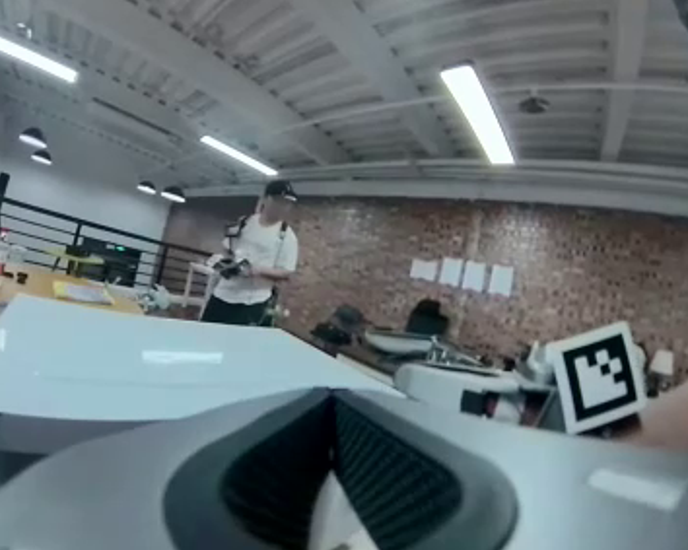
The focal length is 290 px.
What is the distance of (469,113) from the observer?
1579 millimetres

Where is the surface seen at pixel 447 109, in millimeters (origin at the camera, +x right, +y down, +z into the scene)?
(981, -1508, 2399)

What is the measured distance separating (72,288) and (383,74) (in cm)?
225.9

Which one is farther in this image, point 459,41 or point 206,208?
point 206,208

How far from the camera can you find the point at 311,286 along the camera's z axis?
4.135 meters

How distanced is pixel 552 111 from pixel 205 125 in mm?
4387

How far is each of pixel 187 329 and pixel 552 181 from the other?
3.256 m

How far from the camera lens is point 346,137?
3483mm

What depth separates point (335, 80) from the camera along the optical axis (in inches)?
93.77

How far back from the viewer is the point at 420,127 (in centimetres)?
239.6

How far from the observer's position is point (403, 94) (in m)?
2.039

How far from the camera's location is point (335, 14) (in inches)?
53.41

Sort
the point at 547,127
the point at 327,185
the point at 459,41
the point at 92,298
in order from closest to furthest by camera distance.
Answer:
the point at 92,298
the point at 459,41
the point at 547,127
the point at 327,185

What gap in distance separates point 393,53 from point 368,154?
2.007 m

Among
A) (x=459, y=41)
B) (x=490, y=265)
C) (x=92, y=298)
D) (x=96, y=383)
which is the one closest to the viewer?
(x=96, y=383)

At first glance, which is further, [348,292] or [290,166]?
[290,166]

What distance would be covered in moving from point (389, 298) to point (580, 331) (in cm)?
196.9

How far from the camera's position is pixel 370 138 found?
11.120 feet

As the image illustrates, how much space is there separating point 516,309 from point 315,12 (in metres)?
2.879

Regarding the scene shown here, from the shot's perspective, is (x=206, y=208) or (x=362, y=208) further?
(x=206, y=208)

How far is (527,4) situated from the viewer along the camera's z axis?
1135 millimetres

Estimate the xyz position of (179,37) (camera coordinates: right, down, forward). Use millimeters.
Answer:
(-1432, -2079, 1875)

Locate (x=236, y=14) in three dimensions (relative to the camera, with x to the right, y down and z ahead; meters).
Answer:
(-0.806, -1.990, 1.660)
